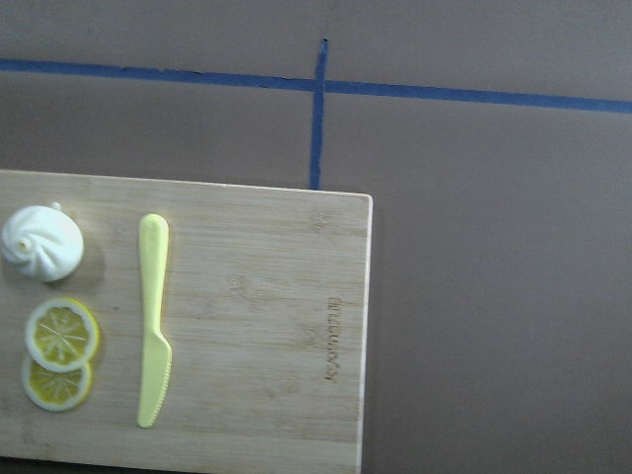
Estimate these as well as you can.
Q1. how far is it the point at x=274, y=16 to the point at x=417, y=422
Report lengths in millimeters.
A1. They're about 362 millimeters apart.

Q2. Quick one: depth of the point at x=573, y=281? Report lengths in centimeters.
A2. It's roughly 38.5 centimeters from the lens.

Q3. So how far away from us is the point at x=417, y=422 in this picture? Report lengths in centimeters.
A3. Somewhere near 39.0 centimeters.

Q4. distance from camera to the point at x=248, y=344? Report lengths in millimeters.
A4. Looks like 378 millimeters.

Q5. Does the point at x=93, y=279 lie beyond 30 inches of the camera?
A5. no

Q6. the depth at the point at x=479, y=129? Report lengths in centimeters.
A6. 38.3 centimeters from the camera.

